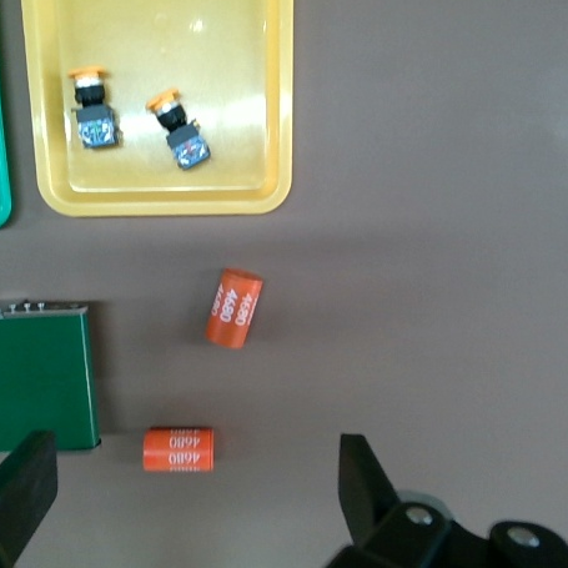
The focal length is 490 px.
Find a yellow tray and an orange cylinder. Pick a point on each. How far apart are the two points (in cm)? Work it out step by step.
Yellow tray: pixel (201, 31), depth ≈ 50.0 cm
Orange cylinder: pixel (235, 300), depth ≈ 52.3 cm
Difference across the image ≈ 28.2 cm
Depth difference = 52.3 − 50.0 = 2.3 cm
Distance = √(difference across the image² + depth difference²) = √(28.2² + 2.3²) = 28.3 cm
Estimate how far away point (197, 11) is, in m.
0.495
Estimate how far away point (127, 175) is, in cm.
52.8
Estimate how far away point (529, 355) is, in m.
0.582
